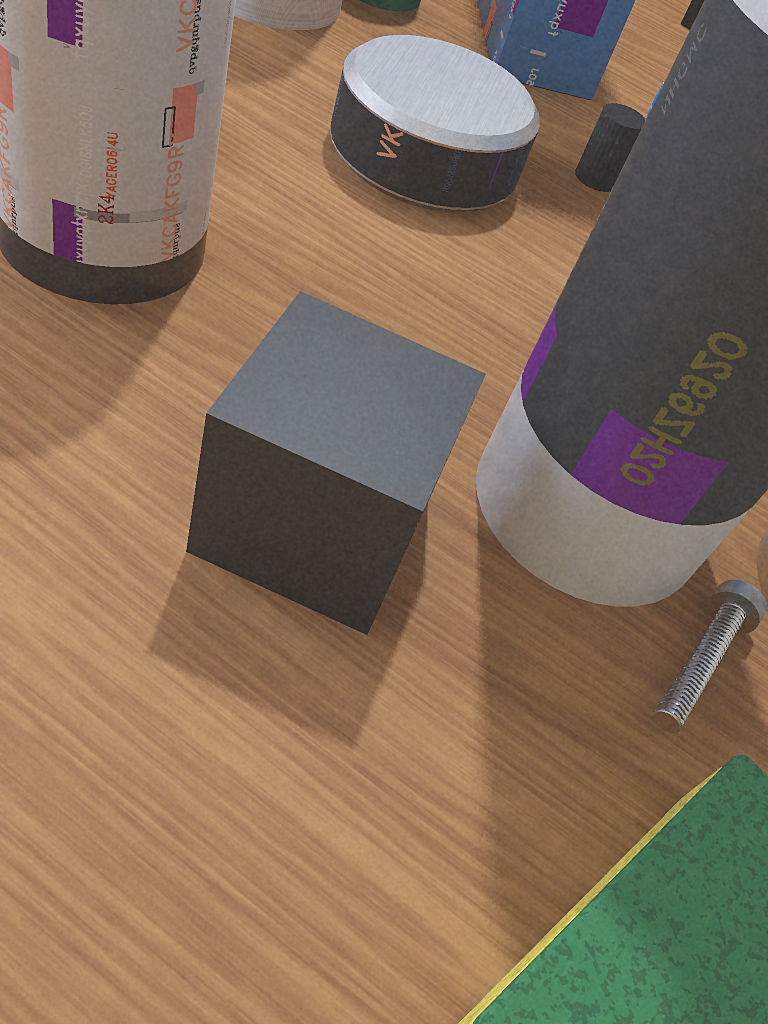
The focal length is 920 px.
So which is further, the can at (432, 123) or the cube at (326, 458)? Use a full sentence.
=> Of the can at (432, 123) and the cube at (326, 458), the one farther from the camera is the can.
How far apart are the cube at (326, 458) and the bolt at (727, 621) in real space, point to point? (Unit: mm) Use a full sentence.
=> The actual distance between the cube at (326, 458) and the bolt at (727, 621) is close to 133 mm.
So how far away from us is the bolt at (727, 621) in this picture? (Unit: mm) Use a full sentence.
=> The z-distance from the camera to the bolt at (727, 621) is 266 mm.
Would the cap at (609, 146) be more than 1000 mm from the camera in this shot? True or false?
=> false
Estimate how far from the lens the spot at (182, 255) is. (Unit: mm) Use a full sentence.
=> The range from the camera to the spot at (182, 255) is 302 mm.
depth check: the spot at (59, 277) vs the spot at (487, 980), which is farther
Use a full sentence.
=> Looking at the spot at (59, 277) and the spot at (487, 980), the one further back is the spot at (59, 277).
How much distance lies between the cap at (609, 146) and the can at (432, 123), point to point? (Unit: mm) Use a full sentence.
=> The Euclidean distance from the cap at (609, 146) to the can at (432, 123) measures 100 mm.
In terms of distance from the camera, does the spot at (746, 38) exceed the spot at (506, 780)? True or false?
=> false
